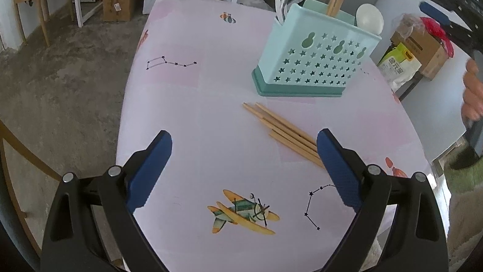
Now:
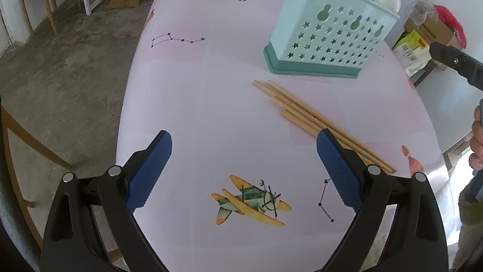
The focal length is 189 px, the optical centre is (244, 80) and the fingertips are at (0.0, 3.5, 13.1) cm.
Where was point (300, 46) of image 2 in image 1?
[286, 70]
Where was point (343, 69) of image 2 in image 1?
[327, 89]
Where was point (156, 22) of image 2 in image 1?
[150, 44]
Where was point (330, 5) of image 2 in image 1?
[314, 33]
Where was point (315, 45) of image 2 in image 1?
[300, 69]
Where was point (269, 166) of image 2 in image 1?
[258, 181]
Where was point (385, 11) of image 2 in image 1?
[367, 34]
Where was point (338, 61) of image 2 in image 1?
[322, 82]
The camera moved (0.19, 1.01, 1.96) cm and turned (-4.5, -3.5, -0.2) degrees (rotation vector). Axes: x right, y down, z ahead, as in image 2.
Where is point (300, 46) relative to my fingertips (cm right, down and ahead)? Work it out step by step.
In image 1: (286, 70)
Lens distortion: small
Without the rotation = (286, 70) rotated by (4.5, 3.5, 0.2) degrees = (299, 55)
Parallax in y = 55 − 46 = 9 px, too small to triangulate
Depth ≈ 22.9 cm
Right of the camera ≈ 7.0 cm
Down from the camera ≈ -4.4 cm
Offset = (right, down, depth) − fingertips = (7.0, -4.4, 22.9) − (0.0, 3.5, 13.1) = (7.0, -7.9, 9.8) cm
If I closed now, would that point be between the fingertips? no
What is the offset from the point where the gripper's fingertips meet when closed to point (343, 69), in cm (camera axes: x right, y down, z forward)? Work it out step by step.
In image 1: (327, 89)
Lens distortion: too large to triangulate
Depth ≈ 28.1 cm
Right of the camera ≈ 16.2 cm
Down from the camera ≈ -1.8 cm
Offset = (right, down, depth) − fingertips = (16.2, -1.8, 28.1) − (0.0, 3.5, 13.1) = (16.2, -5.3, 15.0) cm
If I closed now, would that point be between the fingertips? no
